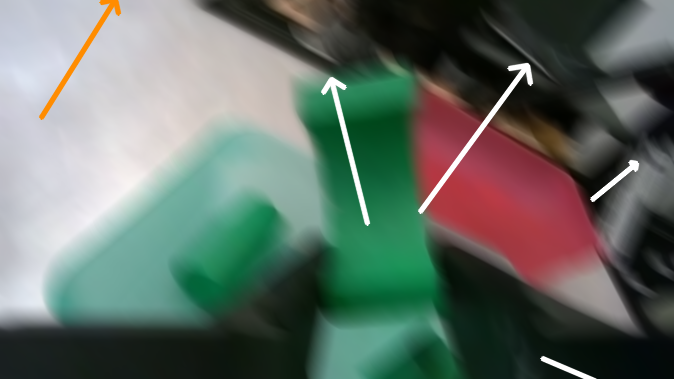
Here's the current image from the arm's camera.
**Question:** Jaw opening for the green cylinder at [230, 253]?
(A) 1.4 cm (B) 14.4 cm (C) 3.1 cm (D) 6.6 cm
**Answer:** C

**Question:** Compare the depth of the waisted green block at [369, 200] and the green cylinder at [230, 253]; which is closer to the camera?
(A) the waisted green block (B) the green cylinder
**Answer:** A

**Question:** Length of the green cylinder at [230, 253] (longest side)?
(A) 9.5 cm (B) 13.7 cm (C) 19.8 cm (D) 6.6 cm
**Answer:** D

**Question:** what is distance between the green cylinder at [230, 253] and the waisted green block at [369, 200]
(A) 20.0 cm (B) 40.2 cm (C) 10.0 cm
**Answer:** C

